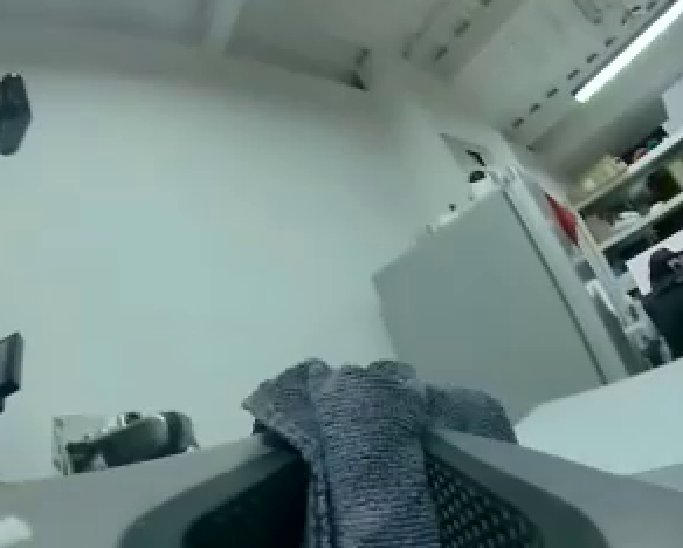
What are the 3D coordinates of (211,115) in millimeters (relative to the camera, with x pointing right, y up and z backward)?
(-497, 588, -1233)

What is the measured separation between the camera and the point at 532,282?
0.724 metres

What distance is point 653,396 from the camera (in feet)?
1.116

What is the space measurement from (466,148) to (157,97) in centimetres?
141.0

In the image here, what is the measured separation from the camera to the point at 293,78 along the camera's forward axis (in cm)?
159.5

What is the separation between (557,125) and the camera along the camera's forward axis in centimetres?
301.7

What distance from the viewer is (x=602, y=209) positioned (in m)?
2.638

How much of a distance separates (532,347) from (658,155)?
2.626m

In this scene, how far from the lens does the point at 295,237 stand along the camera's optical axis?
117.4cm

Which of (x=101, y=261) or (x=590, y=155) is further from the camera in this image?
(x=590, y=155)

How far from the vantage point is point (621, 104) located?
2.512m

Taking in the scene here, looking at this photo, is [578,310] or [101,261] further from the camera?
[101,261]

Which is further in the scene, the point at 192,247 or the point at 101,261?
the point at 192,247

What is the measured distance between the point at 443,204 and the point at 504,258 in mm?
825

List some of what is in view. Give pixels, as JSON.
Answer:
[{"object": "grey cloth", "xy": [363, 476]}]

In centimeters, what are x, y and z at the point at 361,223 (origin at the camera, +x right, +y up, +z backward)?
(7.6, 19.6, -135.7)

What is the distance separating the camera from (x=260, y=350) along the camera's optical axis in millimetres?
946

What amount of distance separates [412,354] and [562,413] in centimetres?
53.2
